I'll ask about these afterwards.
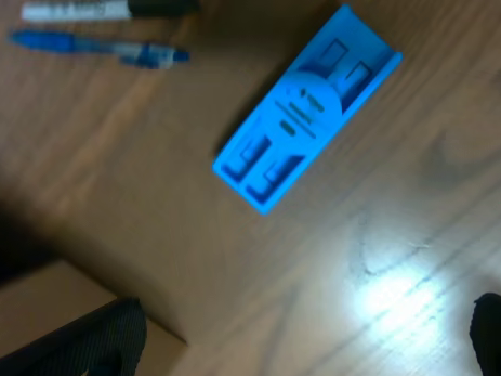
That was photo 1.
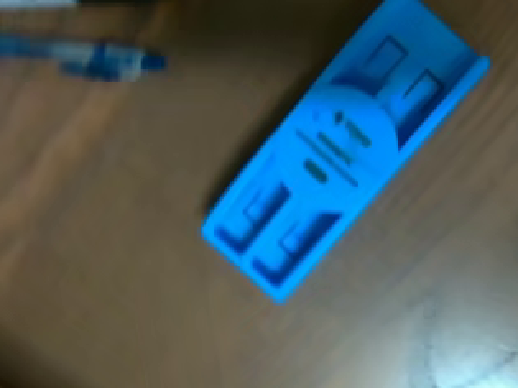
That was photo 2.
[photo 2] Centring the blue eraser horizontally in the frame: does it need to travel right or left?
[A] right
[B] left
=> [B]
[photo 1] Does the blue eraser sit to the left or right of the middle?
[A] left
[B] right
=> [B]
